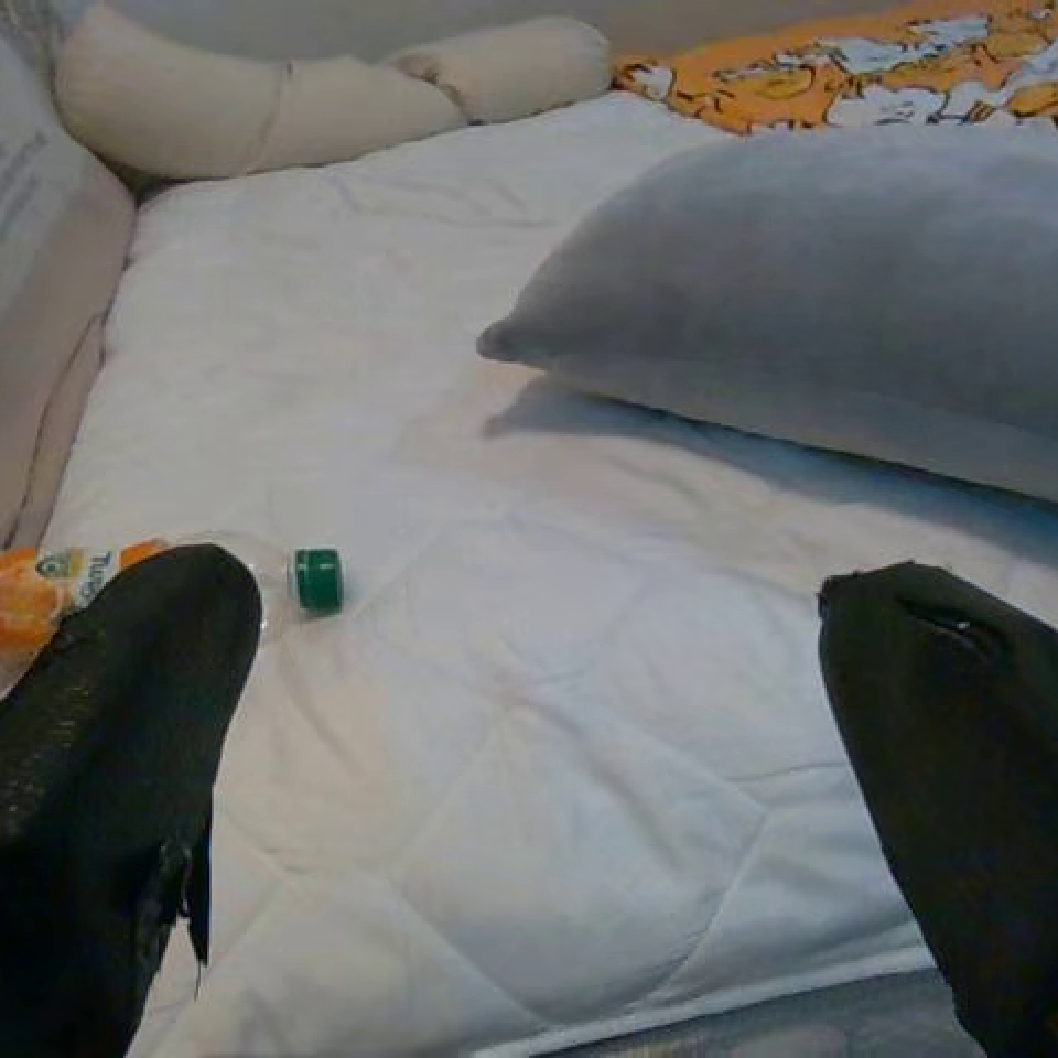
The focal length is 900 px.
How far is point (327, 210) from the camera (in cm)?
98.3
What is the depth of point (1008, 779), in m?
0.069
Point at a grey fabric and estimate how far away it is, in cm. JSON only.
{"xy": [931, 298], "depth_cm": 39.4}
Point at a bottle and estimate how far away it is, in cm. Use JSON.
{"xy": [14, 596], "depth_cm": 41.5}
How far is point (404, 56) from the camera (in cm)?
122.1
